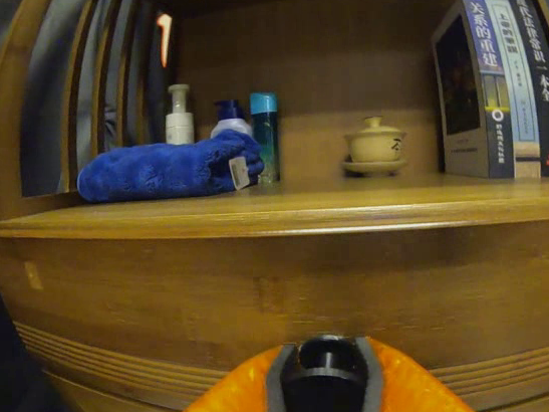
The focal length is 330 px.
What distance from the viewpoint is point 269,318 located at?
0.151m

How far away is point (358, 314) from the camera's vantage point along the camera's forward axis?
0.463 feet

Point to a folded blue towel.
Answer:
(167,169)

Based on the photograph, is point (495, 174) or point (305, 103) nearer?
point (495, 174)

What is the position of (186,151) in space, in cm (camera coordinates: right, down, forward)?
(-8.8, -6.1, 31.2)

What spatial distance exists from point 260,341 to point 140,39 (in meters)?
0.534

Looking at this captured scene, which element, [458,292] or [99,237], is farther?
[99,237]

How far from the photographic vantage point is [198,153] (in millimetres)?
312

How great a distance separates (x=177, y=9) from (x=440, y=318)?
0.706 m

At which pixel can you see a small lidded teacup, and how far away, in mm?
(374, 144), 421 mm

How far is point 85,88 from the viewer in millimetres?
348

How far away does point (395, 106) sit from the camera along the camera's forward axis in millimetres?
507

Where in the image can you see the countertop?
(377, 209)

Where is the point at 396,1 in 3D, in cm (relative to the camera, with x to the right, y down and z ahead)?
(20.7, -44.7, 47.3)

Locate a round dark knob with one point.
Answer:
(325, 380)

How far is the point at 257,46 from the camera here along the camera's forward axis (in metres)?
0.542

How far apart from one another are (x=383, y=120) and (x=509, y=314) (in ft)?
1.506

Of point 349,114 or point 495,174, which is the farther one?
point 349,114

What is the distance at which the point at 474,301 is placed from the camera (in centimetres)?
12.9

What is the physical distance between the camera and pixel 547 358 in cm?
11.9

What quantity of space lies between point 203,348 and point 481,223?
0.519ft
